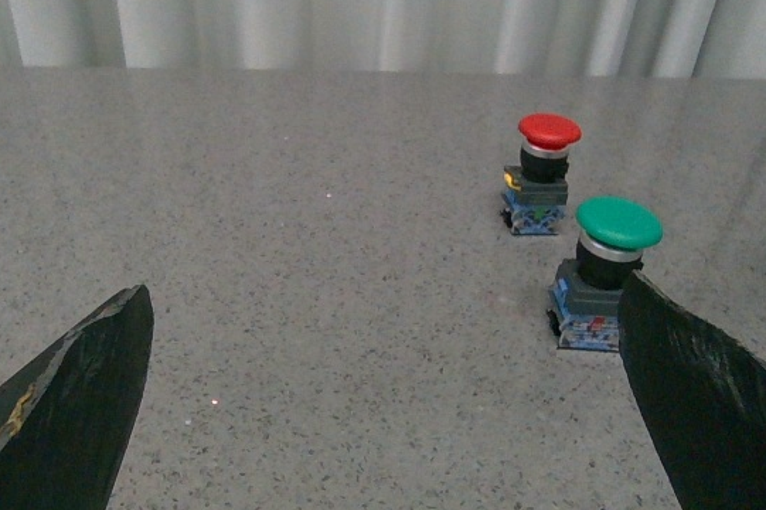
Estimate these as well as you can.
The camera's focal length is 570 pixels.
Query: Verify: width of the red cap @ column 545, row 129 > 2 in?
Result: no
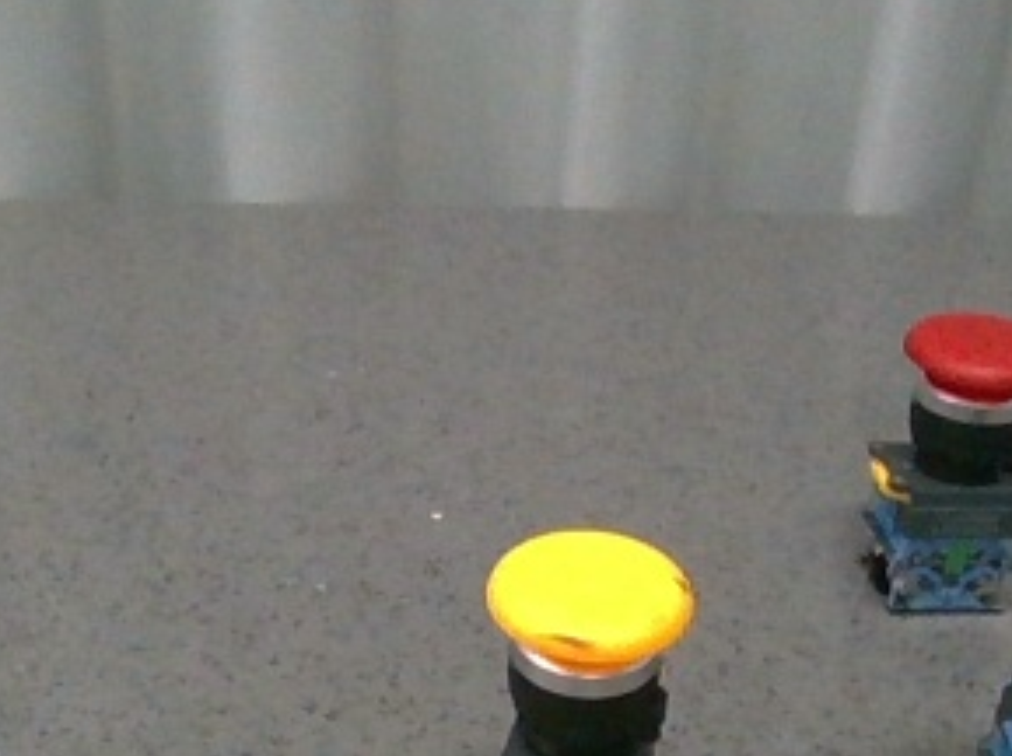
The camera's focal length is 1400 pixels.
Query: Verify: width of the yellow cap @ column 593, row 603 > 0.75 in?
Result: yes
